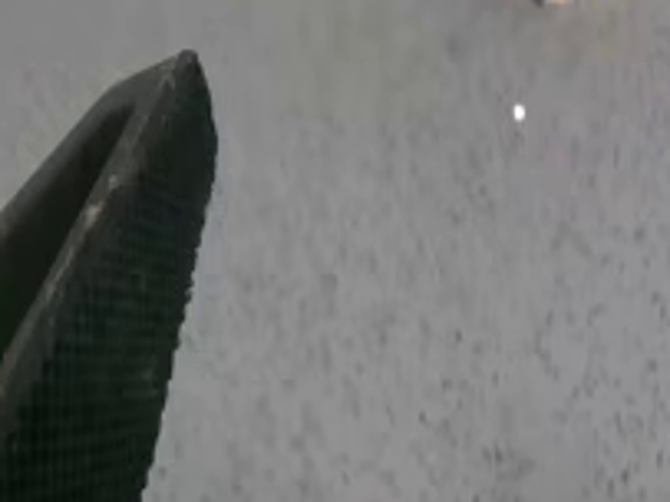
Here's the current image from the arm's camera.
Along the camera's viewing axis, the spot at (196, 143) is 0.12 m out.
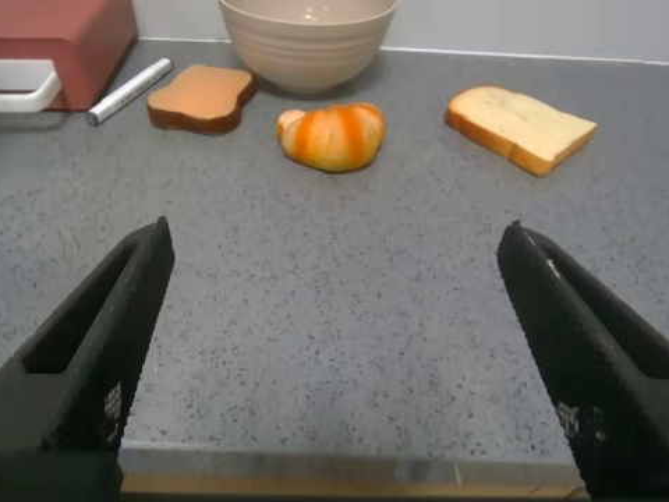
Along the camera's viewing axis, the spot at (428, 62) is 0.60 m out.
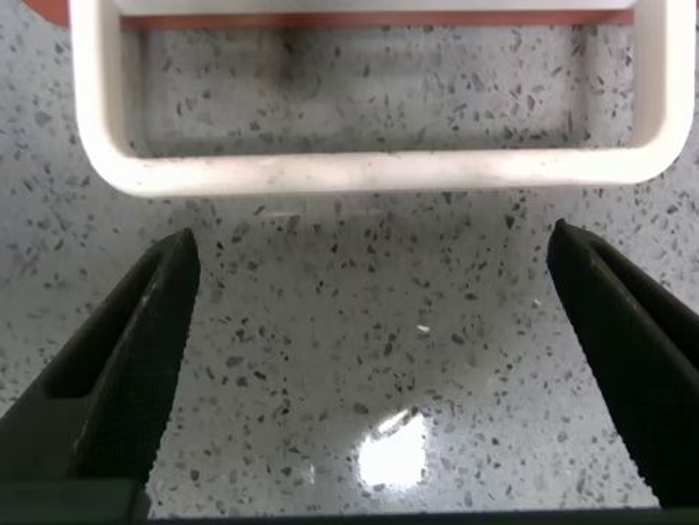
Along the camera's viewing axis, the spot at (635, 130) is 0.12 m out.
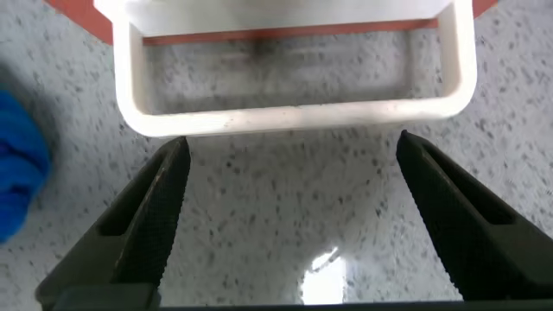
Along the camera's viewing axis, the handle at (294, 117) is 0.11 m out.
